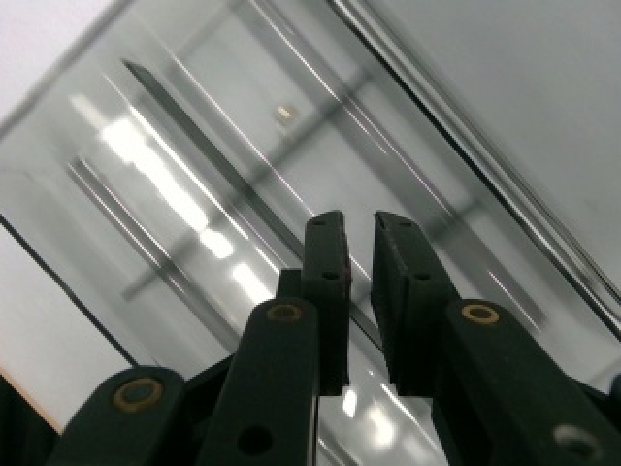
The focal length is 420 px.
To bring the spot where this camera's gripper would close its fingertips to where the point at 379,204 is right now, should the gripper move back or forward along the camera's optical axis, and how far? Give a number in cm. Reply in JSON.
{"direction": "forward", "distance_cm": 5.6}

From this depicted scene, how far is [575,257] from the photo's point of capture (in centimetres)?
16.3

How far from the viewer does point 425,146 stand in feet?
0.536

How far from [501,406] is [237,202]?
0.138m

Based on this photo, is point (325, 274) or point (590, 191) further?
point (590, 191)

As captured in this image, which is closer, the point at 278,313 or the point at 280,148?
the point at 278,313

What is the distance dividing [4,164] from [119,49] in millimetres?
69

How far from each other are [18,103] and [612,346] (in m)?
0.263

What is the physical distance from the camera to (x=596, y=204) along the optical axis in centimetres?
16.0

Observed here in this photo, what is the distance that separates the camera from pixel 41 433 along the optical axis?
0.257 m

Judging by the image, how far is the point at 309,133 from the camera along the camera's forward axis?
0.547 feet

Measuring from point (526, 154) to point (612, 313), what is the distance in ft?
0.239

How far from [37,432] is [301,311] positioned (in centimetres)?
27.0

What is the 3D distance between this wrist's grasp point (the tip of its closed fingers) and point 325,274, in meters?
0.035

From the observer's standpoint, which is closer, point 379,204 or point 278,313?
point 278,313

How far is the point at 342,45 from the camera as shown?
6.35 inches

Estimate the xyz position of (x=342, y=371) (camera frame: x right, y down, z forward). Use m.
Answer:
(0.006, 0.026, 0.078)

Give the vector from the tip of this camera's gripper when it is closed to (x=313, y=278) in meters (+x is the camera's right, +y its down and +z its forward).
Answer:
(-0.012, 0.002, -0.036)

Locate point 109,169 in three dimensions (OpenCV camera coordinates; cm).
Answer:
(-8.3, -2.6, 17.6)

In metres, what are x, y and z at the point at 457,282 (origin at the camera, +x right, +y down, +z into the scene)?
(0.059, 0.020, 0.169)

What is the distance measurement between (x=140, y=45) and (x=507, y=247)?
0.546 ft

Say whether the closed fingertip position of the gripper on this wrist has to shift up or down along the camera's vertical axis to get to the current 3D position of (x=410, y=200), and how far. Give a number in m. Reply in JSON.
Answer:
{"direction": "up", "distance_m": 0.019}

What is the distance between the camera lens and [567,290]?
16.6 cm

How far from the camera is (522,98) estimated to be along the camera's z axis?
0.158 metres

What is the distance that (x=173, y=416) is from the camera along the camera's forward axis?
5.3cm
